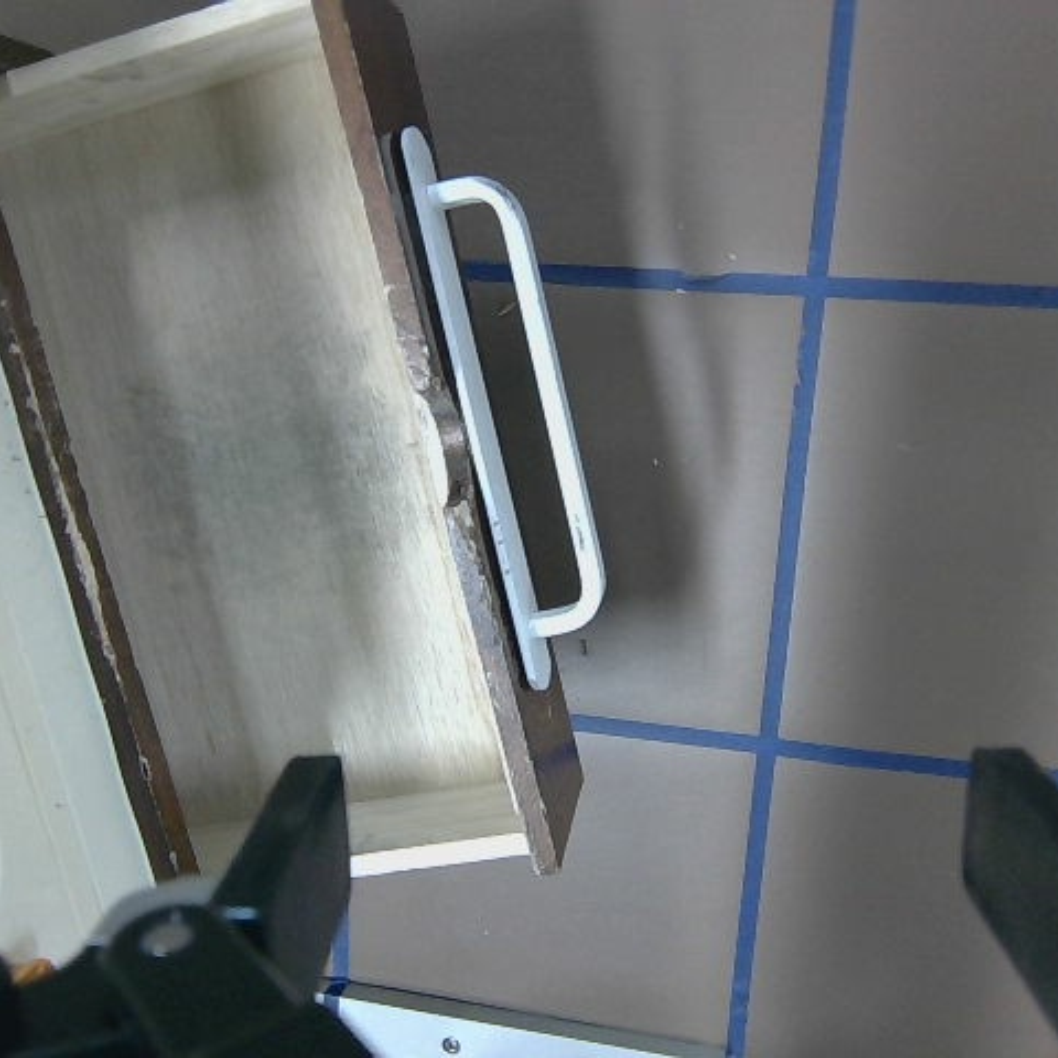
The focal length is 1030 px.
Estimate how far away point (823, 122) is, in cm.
46.9
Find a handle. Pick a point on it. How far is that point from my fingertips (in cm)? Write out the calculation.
Where the fingertips would meet: at (654, 775), depth ≈ 15.9 cm
Handle: at (437, 197), depth ≈ 35.4 cm
Ahead = object depth - fingertip depth = 35.4 - 15.9 = 19.5 cm
Right of the fingertips ≈ -6.0 cm
Down from the fingertips ≈ -15.1 cm
Distance = √(ahead² + right² + down²) = √(19.5² + (-6.0)² + (-15.1)²) = 25.4 cm
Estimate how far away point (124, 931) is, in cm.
10.0
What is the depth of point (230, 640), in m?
0.442
